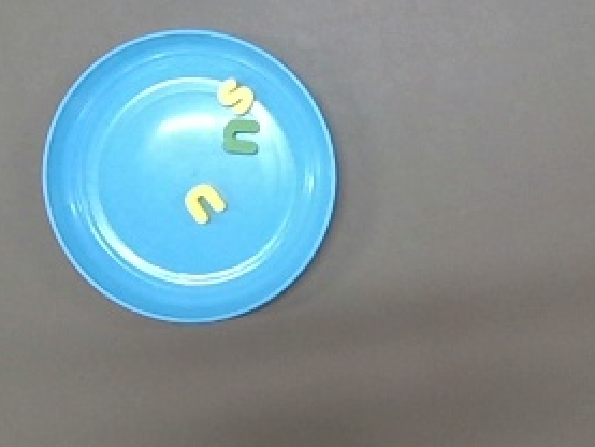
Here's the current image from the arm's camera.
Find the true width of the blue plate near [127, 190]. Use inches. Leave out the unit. 7.9
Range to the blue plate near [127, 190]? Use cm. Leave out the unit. 57.9
